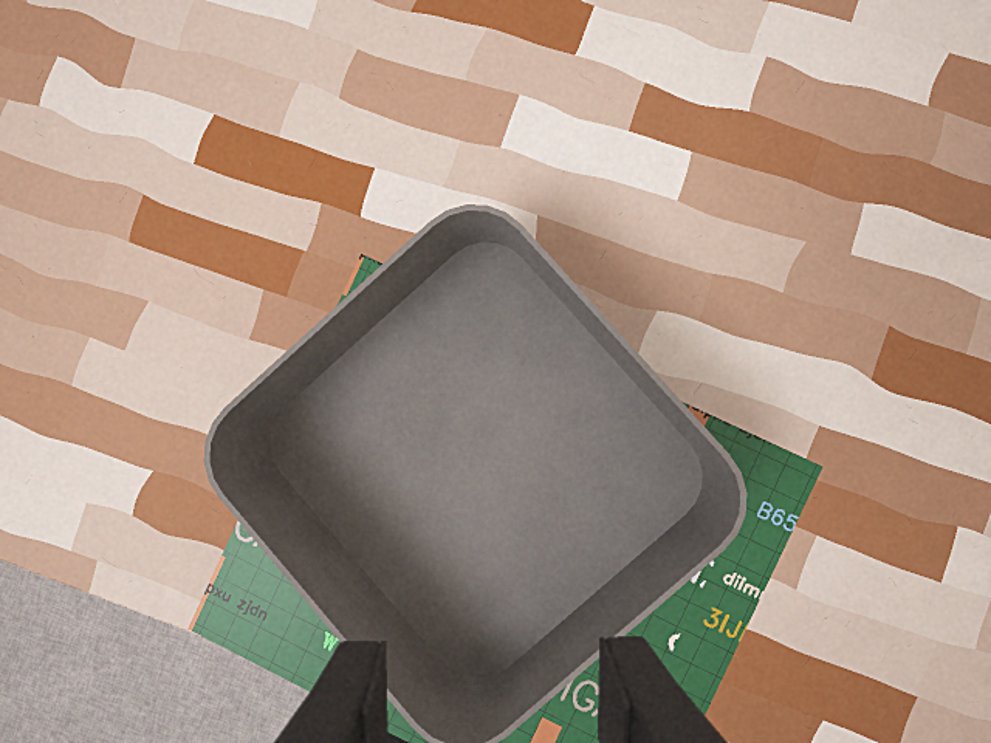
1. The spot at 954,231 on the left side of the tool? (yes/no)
No.
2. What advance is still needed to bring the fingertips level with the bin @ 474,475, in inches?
Around 9.1 in forward.
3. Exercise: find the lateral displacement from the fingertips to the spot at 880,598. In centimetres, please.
It's 21.5 cm to the right.
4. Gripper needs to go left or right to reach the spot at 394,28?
Left.
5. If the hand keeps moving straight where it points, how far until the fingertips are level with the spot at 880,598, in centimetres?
Estimated 20.4 cm.
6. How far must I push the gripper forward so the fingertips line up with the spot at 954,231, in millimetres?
226 mm more.
